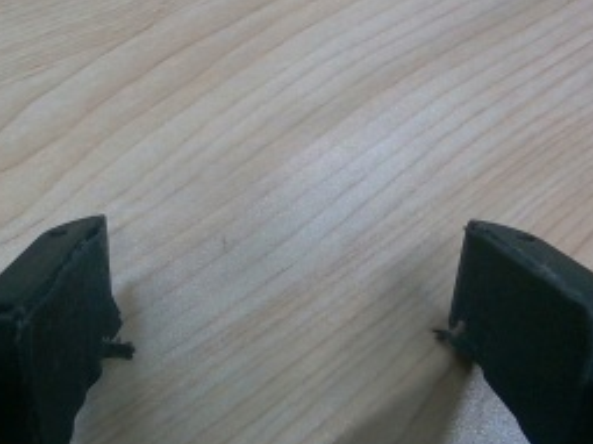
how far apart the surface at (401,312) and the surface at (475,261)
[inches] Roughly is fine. ~1 in
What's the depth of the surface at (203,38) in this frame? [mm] I'd say 142 mm.
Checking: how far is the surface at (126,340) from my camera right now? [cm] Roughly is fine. I'd say 10 cm.
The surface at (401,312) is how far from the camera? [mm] It's about 109 mm away.
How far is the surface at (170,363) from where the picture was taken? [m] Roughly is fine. It's roughly 0.10 m from the lens.
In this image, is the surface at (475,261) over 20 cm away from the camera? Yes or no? no
